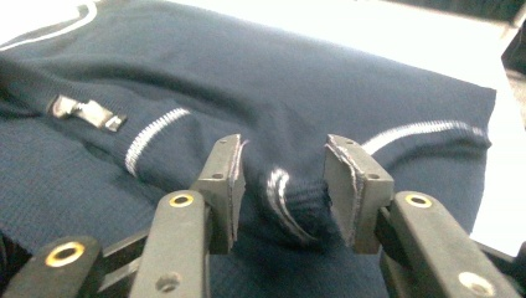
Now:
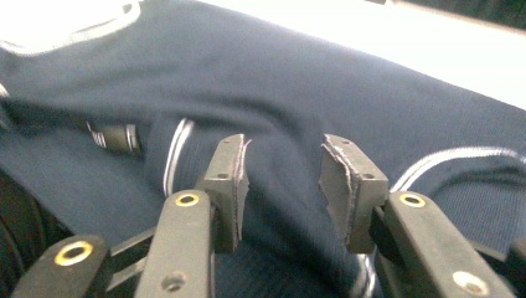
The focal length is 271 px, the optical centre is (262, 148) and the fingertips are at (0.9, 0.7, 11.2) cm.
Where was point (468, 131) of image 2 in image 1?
[422, 108]
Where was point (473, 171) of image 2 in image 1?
[426, 145]
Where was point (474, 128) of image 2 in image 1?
[428, 105]
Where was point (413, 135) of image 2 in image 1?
[367, 115]
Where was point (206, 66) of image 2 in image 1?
[163, 60]
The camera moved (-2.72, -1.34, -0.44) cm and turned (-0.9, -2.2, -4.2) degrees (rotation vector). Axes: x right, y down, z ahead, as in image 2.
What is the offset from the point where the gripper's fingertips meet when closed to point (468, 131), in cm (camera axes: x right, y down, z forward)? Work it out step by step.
Same point in image 1: (422, 108)
Lens distortion: small
With the camera's turn undone = (422, 108) rotated by (0.9, 2.2, 4.2) degrees = (439, 115)
Disparity in x = 439 - 468 = -29 px
Pixels from centre = 439 - 262 = 177 px
Depth = (focal length * move right - pixels from centre * move ahead) / disparity = (271 * (-2.72) - 177 * (-0.44)) / (-29) = (-737.12 - (-77.88)) / (-29) = -659.24 / (-29) = 22.7 cm
Right of the camera = (x - centre x) * depth / focal length = (468 - 262) * 22.7 / 271 = 17.3 cm
Down from the camera = (y - centre y) * depth / focal length = (131 - 148) * 22.7 / 271 = -1.4 cm
From the fingertips = (right, down, depth) - fingertips = (17.3, -1.4, 22.7) - (0.9, 0.7, 11.2) = (16.4, -2.1, 11.5) cm
Between the fingers? no
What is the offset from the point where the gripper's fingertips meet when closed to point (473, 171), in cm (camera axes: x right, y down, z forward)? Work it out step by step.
Same point in image 1: (426, 145)
Lens distortion: small
With the camera's turn undone = (426, 145) rotated by (0.9, 2.2, 4.2) degrees = (440, 153)
Disparity in x = 440 - 473 = -33 px
Pixels from centre = 440 - 262 = 178 px
Depth = (focal length * move right - pixels from centre * move ahead) / disparity = (271 * (-2.72) - 178 * (-0.44)) / (-33) = (-737.12 - (-78.32)) / (-33) = -658.8 / (-33) = 20.0 cm
Right of the camera: about 15.8 cm
Down from the camera: about 1.7 cm
From the fingertips = (right, down, depth) - fingertips = (15.8, 1.7, 20.0) - (0.9, 0.7, 11.2) = (14.9, 1.0, 8.8) cm
Between the fingers? no
